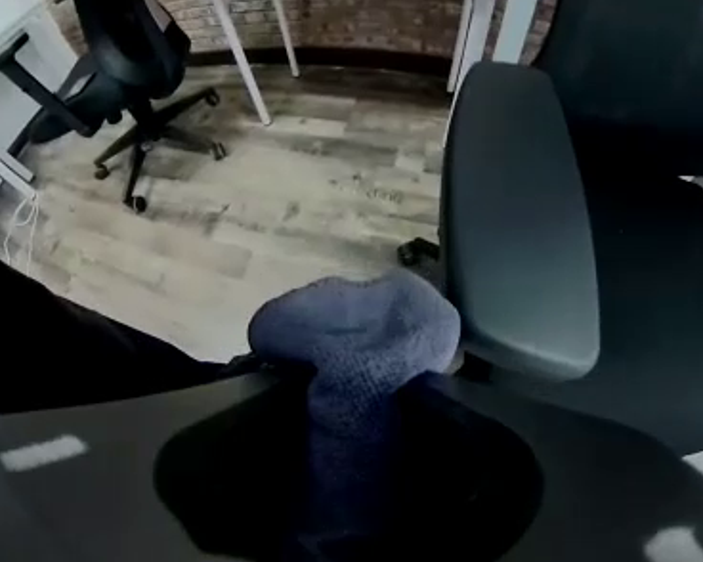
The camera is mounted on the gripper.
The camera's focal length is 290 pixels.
Question: Say the depth of the surface at column 415, row 366. I need it in meters.
Answer: 0.092 m.

Question: Say the depth of the cloth at column 352, row 350. I need it in meters.
Answer: 0.094 m.

Question: Say the depth of the surface at column 297, row 245. I need it in meters.
Answer: 0.846 m.

Question: Say the depth of the surface at column 239, row 111. I need it in meters.
Answer: 1.061 m.

Question: Say the depth of the surface at column 287, row 71. I need it in meters.
Answer: 1.127 m.

